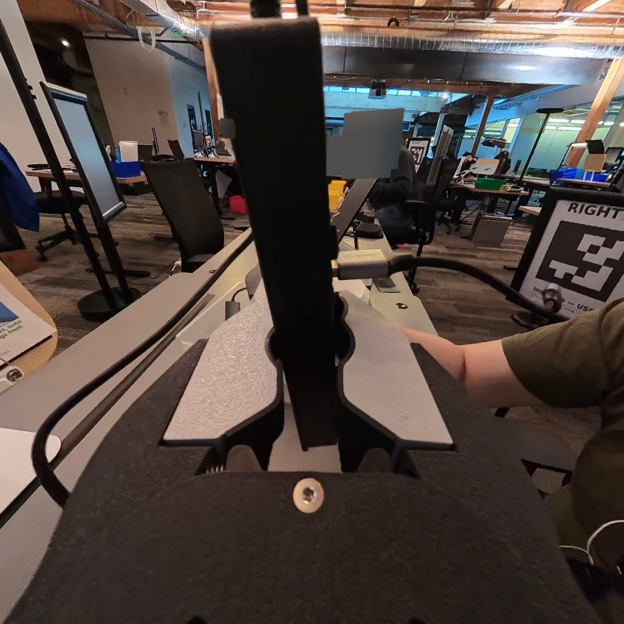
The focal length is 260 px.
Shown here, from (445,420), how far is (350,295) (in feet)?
0.22

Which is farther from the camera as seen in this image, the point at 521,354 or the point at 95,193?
the point at 95,193

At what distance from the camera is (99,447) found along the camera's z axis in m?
0.06

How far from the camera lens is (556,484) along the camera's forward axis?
721 millimetres

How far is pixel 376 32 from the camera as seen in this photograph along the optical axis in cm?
429.4

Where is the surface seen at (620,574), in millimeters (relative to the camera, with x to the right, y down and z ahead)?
(313, 266, 265)

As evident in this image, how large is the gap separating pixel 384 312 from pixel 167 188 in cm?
115.4

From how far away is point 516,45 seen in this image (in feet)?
13.85

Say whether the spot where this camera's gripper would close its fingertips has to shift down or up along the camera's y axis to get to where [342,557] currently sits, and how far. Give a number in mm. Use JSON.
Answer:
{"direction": "down", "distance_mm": 48}

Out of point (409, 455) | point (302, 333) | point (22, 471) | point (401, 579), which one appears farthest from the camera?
point (22, 471)

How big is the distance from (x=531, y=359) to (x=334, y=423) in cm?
38.3

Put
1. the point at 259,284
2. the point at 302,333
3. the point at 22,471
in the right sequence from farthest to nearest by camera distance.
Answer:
the point at 22,471
the point at 259,284
the point at 302,333

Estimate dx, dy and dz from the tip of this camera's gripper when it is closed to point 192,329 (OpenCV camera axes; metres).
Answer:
(-0.193, 0.036, 0.281)

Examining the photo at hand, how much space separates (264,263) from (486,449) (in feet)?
0.24

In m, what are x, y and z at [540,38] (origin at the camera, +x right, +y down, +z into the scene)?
(3.615, -4.318, 4.133)

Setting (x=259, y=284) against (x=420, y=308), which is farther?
(x=420, y=308)

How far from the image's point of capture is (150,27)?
15.831 ft

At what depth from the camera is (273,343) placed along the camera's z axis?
0.318ft

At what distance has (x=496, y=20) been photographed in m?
4.06

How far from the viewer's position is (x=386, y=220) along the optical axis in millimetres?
2039

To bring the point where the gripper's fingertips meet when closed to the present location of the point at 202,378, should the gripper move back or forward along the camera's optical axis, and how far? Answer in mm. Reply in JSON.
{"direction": "back", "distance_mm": 66}

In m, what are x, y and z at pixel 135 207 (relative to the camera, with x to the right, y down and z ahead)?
(-3.122, -1.847, 4.628)

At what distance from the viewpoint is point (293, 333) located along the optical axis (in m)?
0.09

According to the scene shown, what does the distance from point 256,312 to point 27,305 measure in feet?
1.18

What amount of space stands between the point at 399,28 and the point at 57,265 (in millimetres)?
5913

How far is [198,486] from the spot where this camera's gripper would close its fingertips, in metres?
0.10

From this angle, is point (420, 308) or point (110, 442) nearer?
point (110, 442)
